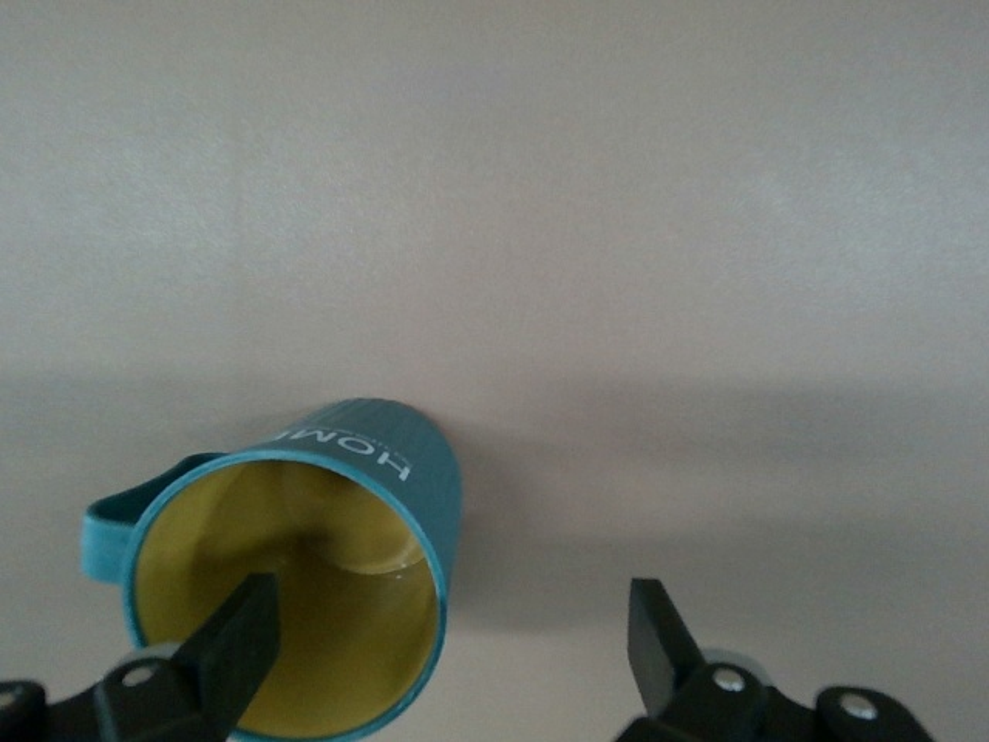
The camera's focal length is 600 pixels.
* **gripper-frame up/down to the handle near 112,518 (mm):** up 16
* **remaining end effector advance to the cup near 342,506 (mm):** 86
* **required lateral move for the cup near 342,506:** left
